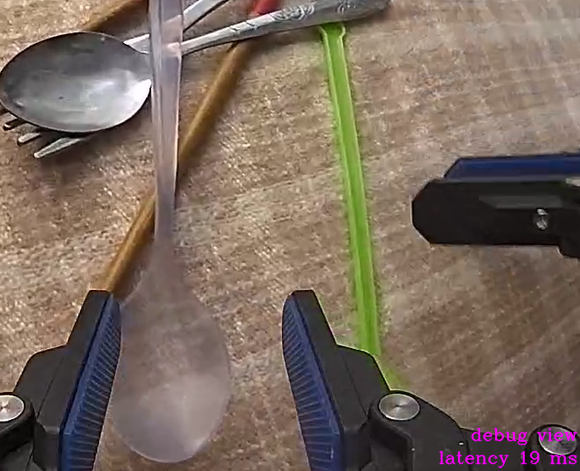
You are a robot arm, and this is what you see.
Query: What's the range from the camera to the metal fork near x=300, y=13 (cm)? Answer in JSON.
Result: {"value_cm": 18.9}
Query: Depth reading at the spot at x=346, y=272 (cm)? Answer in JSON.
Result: {"value_cm": 17.9}
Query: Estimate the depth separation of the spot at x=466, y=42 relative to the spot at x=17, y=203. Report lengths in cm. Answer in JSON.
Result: {"value_cm": 9.4}
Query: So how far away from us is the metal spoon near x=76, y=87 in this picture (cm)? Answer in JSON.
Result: {"value_cm": 14.2}
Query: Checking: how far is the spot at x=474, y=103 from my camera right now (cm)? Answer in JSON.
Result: {"value_cm": 22.4}
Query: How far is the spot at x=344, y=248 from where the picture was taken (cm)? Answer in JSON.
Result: {"value_cm": 18.0}
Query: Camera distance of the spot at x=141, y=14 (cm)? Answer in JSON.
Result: {"value_cm": 16.8}
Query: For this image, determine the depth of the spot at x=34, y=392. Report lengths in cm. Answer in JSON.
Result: {"value_cm": 8.2}
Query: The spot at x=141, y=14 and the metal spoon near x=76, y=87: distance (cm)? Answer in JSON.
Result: {"value_cm": 4.3}
